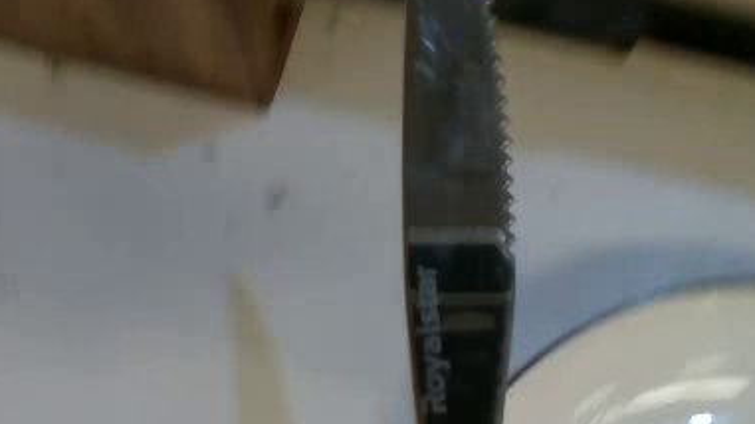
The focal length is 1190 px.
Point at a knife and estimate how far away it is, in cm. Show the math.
Location: (460, 264)
Edges: (404, 258), (509, 255)
Size in the image = sqrt((509 - 404)^2 + (258 - 255)^2) = 105 px
True size ≈ 1.3 cm
Distance = focal length * true size / size in the image = 1190 * 1.3 / 105 = 14.7 cm
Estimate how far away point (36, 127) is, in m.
0.413
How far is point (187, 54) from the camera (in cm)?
37.4
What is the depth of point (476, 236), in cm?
15.5
